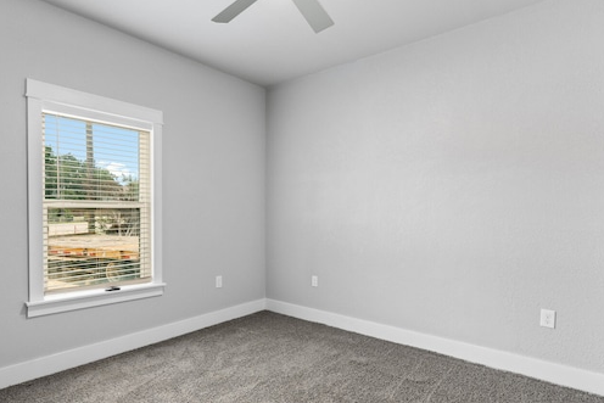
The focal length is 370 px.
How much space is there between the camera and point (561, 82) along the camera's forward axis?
2713 mm

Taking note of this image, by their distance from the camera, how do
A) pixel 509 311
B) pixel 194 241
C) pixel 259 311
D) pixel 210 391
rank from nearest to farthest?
pixel 210 391
pixel 509 311
pixel 194 241
pixel 259 311

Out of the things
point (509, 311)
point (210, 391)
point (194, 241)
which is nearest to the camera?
point (210, 391)

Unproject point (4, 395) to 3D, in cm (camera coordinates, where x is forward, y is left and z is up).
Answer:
(210, 188, -122)

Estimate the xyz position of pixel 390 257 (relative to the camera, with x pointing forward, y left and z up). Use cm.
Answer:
(343, -80, -52)

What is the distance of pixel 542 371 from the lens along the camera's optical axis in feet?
8.80

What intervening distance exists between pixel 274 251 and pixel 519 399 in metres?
2.62

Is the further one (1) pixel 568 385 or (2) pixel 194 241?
(2) pixel 194 241

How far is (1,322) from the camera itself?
221 cm

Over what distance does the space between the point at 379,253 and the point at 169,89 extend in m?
2.47

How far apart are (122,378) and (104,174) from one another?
1569mm

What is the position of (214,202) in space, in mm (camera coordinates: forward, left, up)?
(3736, 915, -15)

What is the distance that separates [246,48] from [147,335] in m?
2.68

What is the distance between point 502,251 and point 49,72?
3563mm

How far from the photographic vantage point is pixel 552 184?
272cm

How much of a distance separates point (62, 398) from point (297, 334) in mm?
1984

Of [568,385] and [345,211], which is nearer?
[568,385]

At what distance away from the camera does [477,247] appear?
2997 mm

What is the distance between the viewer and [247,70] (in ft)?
12.4

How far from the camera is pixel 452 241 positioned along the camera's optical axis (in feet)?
10.2

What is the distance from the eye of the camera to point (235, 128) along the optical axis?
157 inches

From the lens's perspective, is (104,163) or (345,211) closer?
(104,163)

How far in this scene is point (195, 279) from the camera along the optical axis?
351 centimetres
